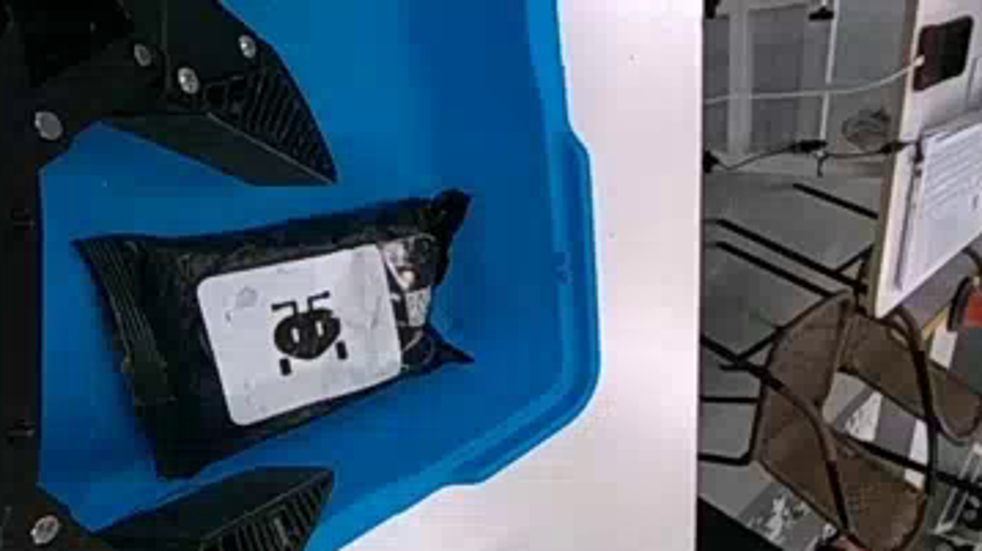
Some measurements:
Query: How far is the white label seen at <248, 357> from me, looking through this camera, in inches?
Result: approx. 8.1in
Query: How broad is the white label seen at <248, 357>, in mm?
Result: approx. 67mm
